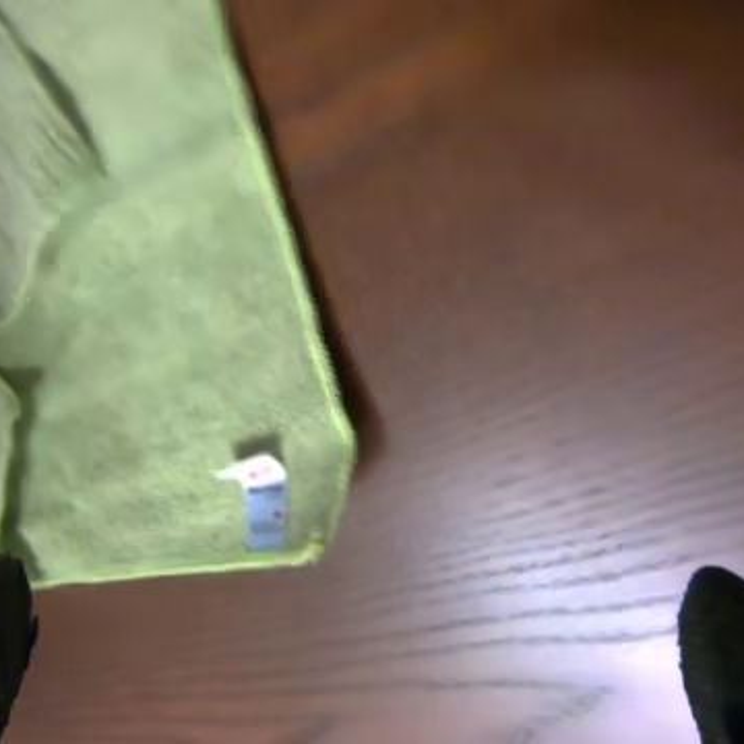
Which way should I jog the tool to line it up with the green cloth seen at (98, 358), left or right? The green cloth seen at (98, 358)? left.
How far off is the green cloth seen at (98, 358) from whoever took this picture (centimetres)? No need to be exact. 26 cm from the camera.
